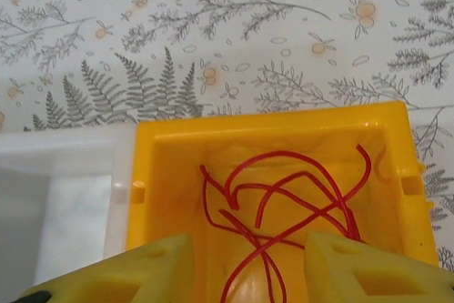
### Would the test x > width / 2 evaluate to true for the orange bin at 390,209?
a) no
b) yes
b

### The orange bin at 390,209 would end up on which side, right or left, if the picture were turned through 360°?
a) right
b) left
a

